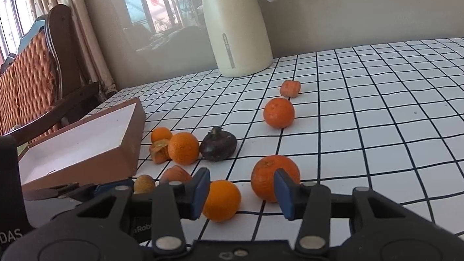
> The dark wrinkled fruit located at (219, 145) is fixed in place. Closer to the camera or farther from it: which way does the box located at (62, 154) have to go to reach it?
Closer.
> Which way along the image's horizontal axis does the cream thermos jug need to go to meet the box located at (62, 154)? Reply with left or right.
Left.
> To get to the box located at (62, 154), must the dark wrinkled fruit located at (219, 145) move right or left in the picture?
Left.
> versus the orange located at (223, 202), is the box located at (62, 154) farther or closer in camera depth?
Farther.
